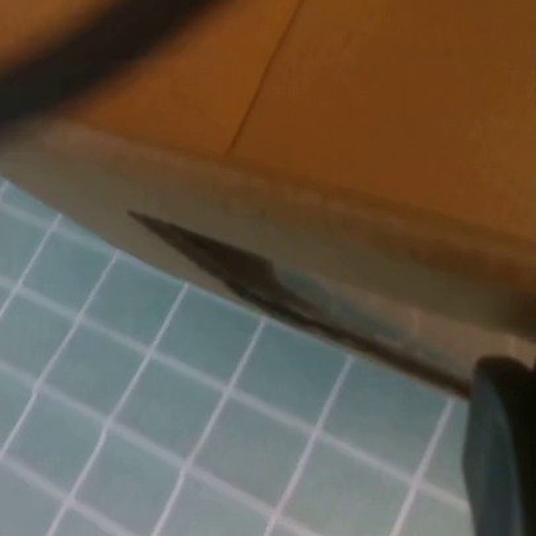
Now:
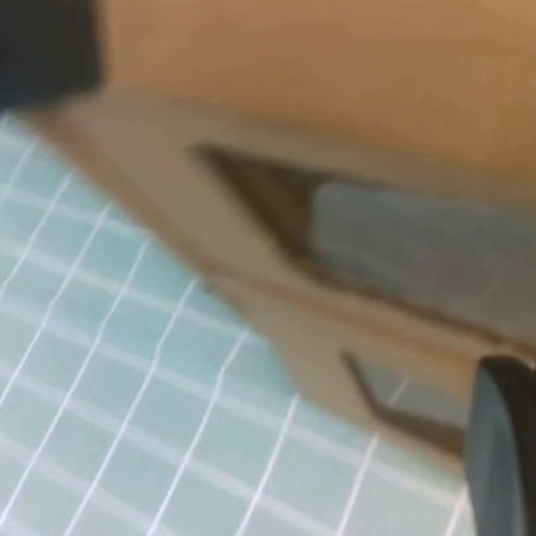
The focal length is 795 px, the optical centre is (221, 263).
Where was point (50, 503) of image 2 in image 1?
[69, 275]
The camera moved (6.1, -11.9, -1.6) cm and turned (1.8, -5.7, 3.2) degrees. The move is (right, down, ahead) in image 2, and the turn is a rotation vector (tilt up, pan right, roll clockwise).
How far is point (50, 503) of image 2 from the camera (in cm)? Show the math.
Same point in image 1: (69, 275)
Lens distortion: small
Corrected for the turn = (69, 275) rotated by (-1.8, 5.7, -3.2) degrees = (151, 306)
Parallax in y = 306 − 503 = -197 px
Pixels from centre = 306 − 263 = 43 px
Depth = (focal length × move down − pixels from centre × move ahead) / parallax = (795 × (-11.9) − 43 × (-1.6)) / (-197) = (-9460.5 − (-68.8)) / (-197) = -9391.7 / (-197) = 47.7 cm
